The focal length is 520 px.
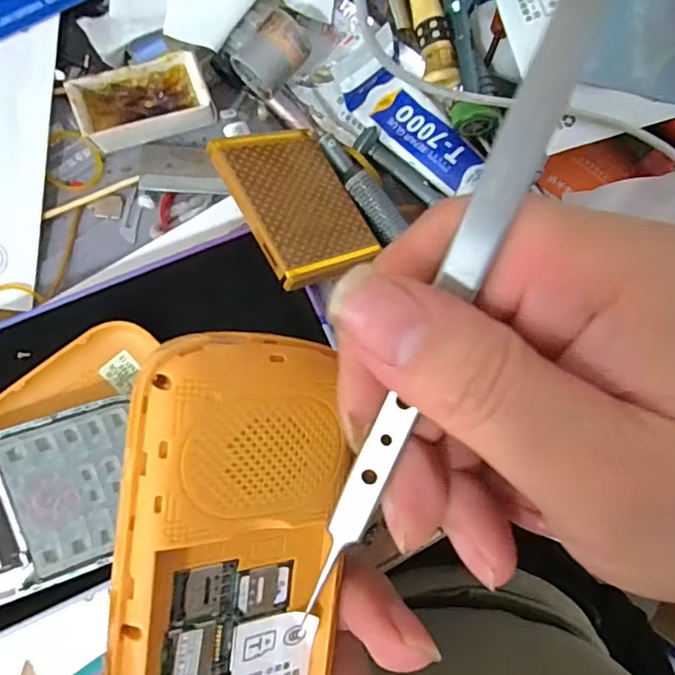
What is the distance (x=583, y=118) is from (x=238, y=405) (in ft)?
0.592

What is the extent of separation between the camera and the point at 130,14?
7.87 inches

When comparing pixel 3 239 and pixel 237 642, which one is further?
pixel 3 239

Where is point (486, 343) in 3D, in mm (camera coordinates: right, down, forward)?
(28, 1, 92)

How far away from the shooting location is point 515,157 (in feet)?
0.311

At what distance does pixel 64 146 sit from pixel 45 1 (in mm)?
50

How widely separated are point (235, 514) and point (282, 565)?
26 mm

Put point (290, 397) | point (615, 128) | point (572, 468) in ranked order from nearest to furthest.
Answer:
point (572, 468) → point (290, 397) → point (615, 128)

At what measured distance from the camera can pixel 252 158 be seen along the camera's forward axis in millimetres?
193

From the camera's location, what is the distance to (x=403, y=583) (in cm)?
40.2

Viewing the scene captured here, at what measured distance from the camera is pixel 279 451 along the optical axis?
0.116m

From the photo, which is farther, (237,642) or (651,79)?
(651,79)

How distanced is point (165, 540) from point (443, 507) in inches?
2.39

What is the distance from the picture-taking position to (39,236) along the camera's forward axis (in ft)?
0.696

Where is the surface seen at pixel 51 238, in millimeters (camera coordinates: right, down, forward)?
(-109, -38, 214)

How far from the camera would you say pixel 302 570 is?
0.132 meters

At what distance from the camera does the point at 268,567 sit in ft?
0.415

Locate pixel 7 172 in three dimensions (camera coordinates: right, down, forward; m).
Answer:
(-0.121, -0.061, 0.208)

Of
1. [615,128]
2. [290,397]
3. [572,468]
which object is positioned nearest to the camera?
[572,468]

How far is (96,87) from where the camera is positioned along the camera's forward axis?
0.674ft

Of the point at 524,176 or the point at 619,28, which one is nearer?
the point at 524,176

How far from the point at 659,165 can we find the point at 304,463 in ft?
0.635
